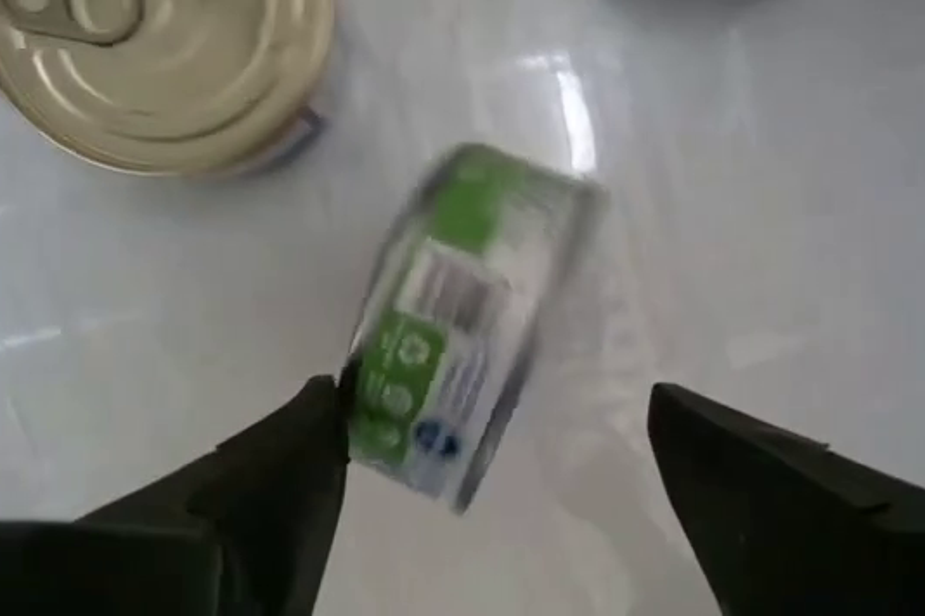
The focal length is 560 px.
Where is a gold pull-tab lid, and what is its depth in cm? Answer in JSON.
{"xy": [85, 18], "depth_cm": 12.9}
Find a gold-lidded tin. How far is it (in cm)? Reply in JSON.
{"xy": [161, 80], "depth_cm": 13.1}
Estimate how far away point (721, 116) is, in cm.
18.1
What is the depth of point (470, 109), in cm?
18.0
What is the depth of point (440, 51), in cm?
17.8
